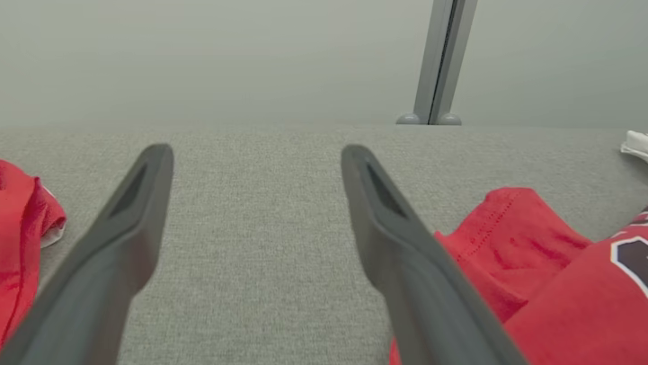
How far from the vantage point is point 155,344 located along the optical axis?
0.706ft

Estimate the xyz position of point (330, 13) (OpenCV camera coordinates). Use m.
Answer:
(0.011, -0.252, 0.641)

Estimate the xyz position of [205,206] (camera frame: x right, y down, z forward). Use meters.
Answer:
(-0.083, 0.017, 0.304)

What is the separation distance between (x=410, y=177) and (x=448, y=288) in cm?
28.9

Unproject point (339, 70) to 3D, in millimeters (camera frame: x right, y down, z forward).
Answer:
(25, -178, 694)

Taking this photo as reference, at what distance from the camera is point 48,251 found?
25.7 cm

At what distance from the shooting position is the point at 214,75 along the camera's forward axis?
2.217 ft

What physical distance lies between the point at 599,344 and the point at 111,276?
8.13 inches

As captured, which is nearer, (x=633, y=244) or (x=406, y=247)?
(x=406, y=247)

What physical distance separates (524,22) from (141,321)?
685mm

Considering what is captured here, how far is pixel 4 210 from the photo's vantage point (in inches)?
8.85

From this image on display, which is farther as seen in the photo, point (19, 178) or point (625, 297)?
point (19, 178)

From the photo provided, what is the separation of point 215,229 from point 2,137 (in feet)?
0.91

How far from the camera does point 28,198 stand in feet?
0.78

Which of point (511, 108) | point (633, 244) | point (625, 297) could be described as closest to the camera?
point (625, 297)

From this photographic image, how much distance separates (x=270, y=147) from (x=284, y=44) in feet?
1.08

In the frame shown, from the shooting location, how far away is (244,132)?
41.1 cm

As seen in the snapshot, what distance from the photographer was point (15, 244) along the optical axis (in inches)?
8.77

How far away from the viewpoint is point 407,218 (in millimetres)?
85

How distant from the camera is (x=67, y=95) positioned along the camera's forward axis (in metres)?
0.67

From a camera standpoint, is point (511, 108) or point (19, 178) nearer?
point (19, 178)

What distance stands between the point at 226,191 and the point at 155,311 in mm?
111

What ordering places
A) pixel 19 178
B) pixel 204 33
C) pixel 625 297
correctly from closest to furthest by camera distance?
pixel 625 297, pixel 19 178, pixel 204 33
